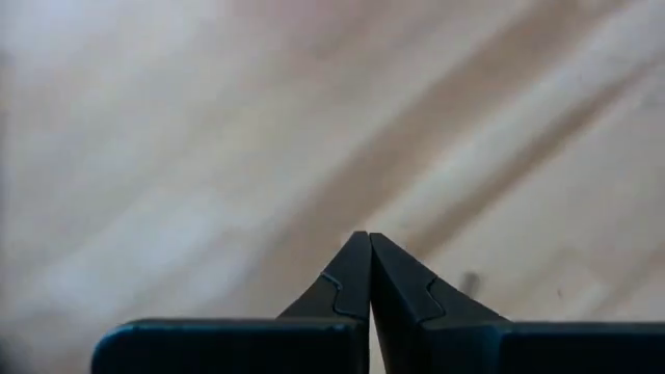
From the viewpoint, the surface at (554, 85) is farther than the surface at (338, 273) by approximately six inches.
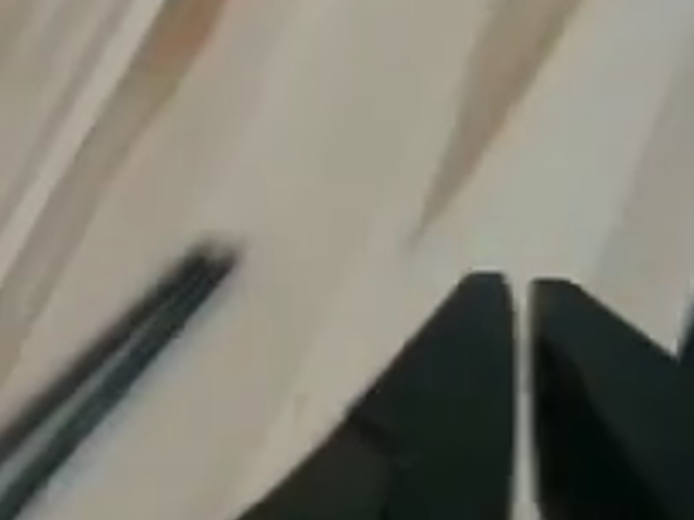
From the viewpoint, the surface at (582, 94) is farther than the surface at (258, 367) by approximately two inches.
